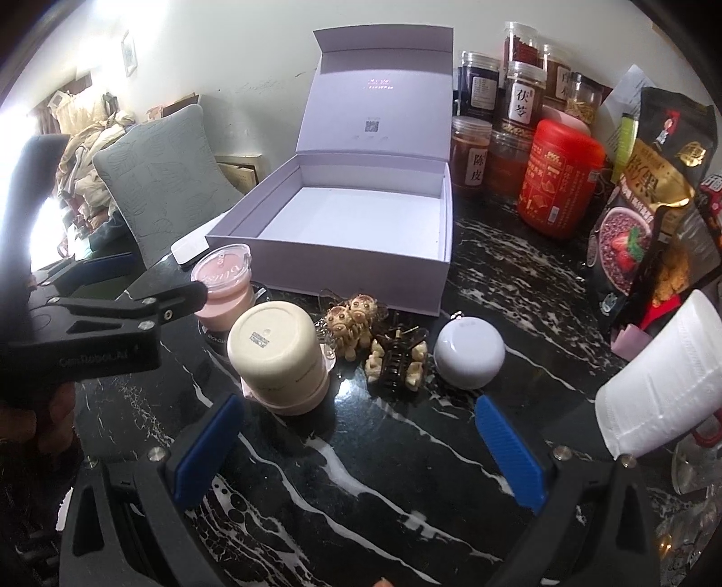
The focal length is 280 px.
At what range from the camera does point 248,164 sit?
88.4 centimetres

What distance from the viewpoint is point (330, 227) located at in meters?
0.321

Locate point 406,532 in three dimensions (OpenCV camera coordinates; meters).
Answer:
(0.029, 0.135, 0.129)

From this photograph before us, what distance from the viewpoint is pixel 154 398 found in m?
0.188

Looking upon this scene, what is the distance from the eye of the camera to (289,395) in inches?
6.03

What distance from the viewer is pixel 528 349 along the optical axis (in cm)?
20.7

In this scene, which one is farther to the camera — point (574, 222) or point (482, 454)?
point (574, 222)

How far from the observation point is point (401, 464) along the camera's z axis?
159mm

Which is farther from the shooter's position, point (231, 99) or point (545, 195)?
point (231, 99)

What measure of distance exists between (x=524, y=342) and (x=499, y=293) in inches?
2.34

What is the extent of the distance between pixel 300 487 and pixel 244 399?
7.9 cm

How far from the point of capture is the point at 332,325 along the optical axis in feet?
0.612

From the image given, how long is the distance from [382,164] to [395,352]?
292mm

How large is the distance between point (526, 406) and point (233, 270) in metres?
0.243

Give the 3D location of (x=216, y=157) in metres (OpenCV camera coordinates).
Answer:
(-0.617, -0.670, 0.950)

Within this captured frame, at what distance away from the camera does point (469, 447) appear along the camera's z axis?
6.39 inches

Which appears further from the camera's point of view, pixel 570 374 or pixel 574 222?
pixel 574 222

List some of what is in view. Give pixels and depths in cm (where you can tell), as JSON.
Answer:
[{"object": "white round case", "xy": [469, 359], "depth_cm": 16.7}, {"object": "red canister", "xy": [558, 176], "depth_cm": 24.3}, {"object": "white cup", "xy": [659, 383]}, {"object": "cream jar", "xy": [276, 357], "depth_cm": 13.8}]
